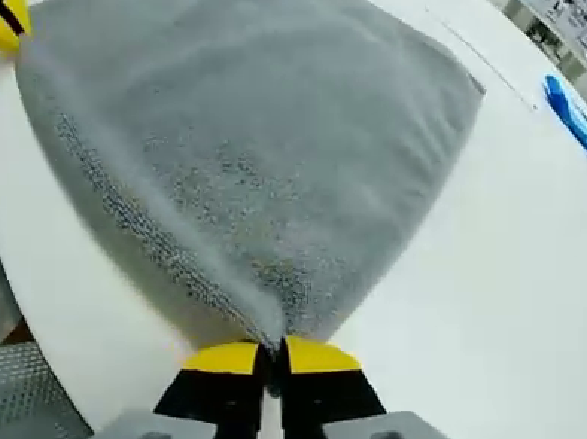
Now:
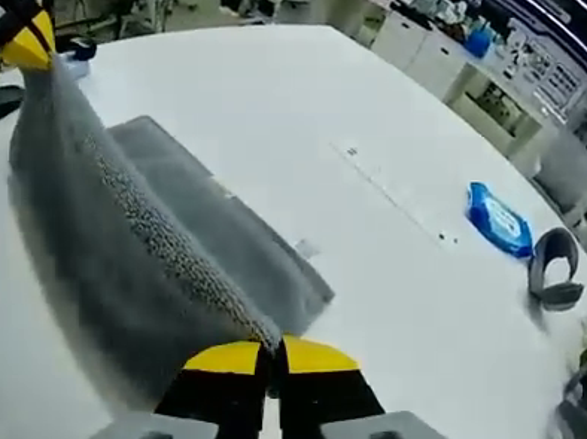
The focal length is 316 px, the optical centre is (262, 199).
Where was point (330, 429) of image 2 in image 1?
on the gripper
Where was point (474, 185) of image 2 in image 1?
[548, 78]
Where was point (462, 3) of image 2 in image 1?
out of view
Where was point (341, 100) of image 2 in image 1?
out of view
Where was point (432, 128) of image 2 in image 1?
[501, 27]
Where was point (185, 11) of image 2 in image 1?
out of view
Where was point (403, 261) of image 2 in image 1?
[513, 110]
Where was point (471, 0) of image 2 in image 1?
out of view
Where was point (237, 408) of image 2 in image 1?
on the gripper
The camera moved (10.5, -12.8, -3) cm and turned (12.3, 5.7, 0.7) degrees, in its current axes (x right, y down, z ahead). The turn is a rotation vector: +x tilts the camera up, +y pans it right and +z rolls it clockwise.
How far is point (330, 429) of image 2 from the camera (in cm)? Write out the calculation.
Match in image 1: it moves with the camera, so can't triangulate
Depth by eye ≈ 5.5 cm
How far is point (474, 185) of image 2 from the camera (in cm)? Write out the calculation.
Match in image 1: (548, 78)
Lens distortion: too large to triangulate
Depth by eye ≈ 52.6 cm
